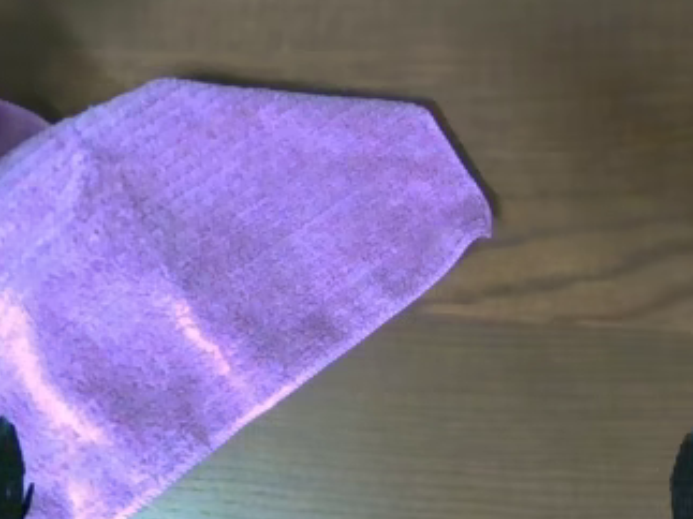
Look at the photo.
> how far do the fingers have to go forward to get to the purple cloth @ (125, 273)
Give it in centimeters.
Something like 21.5 cm.
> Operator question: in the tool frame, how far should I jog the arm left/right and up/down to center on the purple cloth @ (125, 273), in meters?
The gripper should go 0.102 m left and 0.084 m down.
